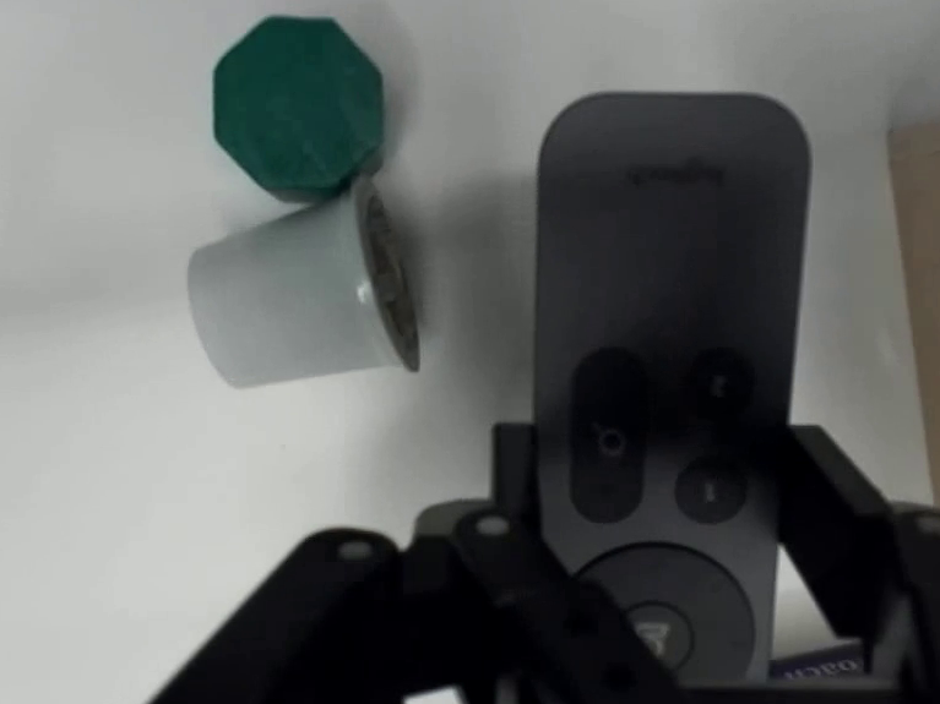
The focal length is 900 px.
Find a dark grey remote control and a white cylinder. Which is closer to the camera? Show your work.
Dark grey remote control: at (674, 169), depth ≈ 15.3 cm
White cylinder: at (299, 294), depth ≈ 21.8 cm
Depths: 15.3 < 21.8
Closer to the camera: dark grey remote control
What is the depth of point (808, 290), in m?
0.27
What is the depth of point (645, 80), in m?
0.25
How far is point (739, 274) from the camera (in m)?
0.16
